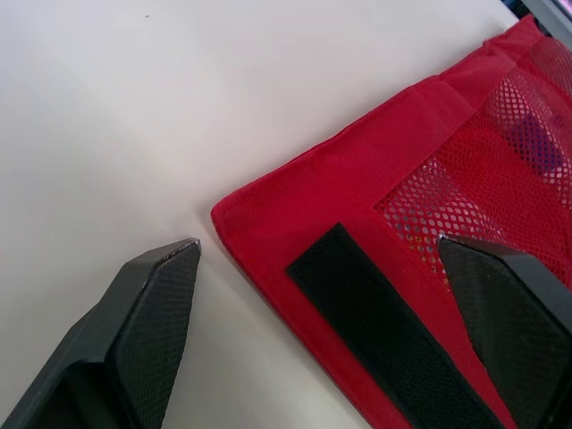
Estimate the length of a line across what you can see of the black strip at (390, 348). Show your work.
Actual size ≈ 2.2 cm
Opposite edges: (366, 368), (422, 323)
Size in the image = √((422 - 366)² + (368 - 323)²) = 72 px
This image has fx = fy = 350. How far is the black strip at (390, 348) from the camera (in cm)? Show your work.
Depth = focal length · actual size / size in the image = 350 · 2.2 / 72 = 10.7 cm
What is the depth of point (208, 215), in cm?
10.4
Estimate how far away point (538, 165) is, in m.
0.189
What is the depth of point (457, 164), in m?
0.159
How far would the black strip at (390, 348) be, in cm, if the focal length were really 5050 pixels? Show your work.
Depth = focal length · actual size / size in the image = 5050 · 2.2 / 72 = 154.3 cm
